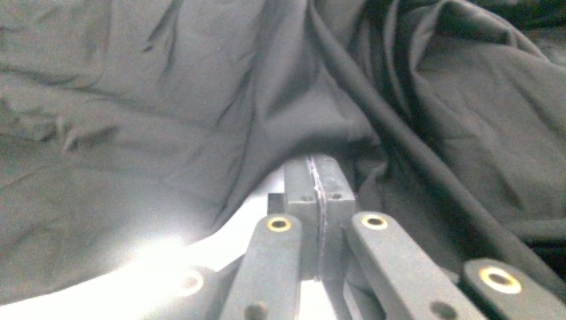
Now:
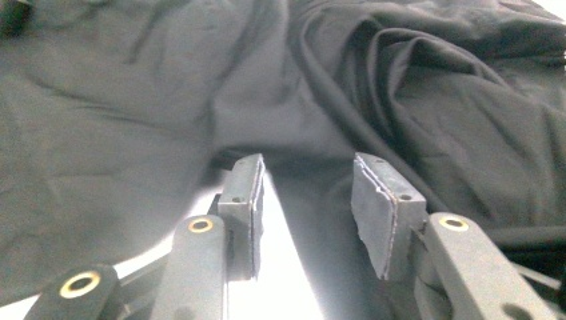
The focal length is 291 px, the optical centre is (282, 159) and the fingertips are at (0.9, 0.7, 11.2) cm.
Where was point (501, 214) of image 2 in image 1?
[533, 203]
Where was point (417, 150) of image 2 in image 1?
[440, 130]
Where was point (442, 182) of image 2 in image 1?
[469, 167]
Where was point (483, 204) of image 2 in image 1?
[514, 192]
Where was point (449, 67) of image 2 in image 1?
[479, 36]
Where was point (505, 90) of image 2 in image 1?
[543, 62]
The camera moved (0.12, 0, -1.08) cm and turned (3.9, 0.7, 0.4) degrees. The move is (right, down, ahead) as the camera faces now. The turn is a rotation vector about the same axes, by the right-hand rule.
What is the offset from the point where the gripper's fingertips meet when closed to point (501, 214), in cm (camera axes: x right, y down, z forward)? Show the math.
In image 1: (533, 203)
Lens distortion: small
Without the rotation = (533, 203) rotated by (-3.9, -0.7, -0.4) degrees = (530, 221)
Disparity in x = 530 − 501 = 29 px
Pixels from centre = 530 − 282 = 248 px
Depth = (focal length × move right − pixels from centre × move ahead) ÷ disparity = (291 × 0.12 − 248 × (-1.08)) ÷ 29 = (34.92 − (-267.84)) ÷ 29 = 302.76 ÷ 29 = 10.4 cm
Right of the camera = (x − centre x) × depth ÷ focal length = (501 − 282) × 10.4 ÷ 291 = 7.8 cm
Down from the camera = (y − centre y) × depth ÷ focal length = (214 − 159) × 10.4 ÷ 291 = 2.0 cm
From the fingertips = (right, down, depth) − fingertips = (7.8, 2.0, 10.4) − (0.9, 0.7, 11.2) = (6.9, 1.3, -0.8) cm
If I closed now, would that point be between the fingertips? no
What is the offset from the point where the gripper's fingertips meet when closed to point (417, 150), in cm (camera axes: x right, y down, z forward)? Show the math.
In image 1: (440, 130)
Lens distortion: small
Without the rotation = (440, 130) rotated by (-3.9, -0.7, -0.4) degrees = (435, 149)
Disparity in x = 435 − 417 = 18 px
Pixels from centre = 435 − 282 = 153 px
Depth = (focal length × move right − pixels from centre × move ahead) ÷ disparity = (291 × 0.12 − 153 × (-1.08)) ÷ 18 = (34.92 − (-165.24)) ÷ 18 = 200.16 ÷ 18 = 11.1 cm
Right of the camera = (x − centre x) × depth ÷ focal length = (417 − 282) × 11.1 ÷ 291 = 5.1 cm
Down from the camera = (y − centre y) × depth ÷ focal length = (150 − 159) × 11.1 ÷ 291 = -0.3 cm
From the fingertips = (right, down, depth) − fingertips = (5.1, -0.3, 11.1) − (0.9, 0.7, 11.2) = (4.2, -1.0, -0.1) cm
If I closed now, would that point be between the fingertips? maybe
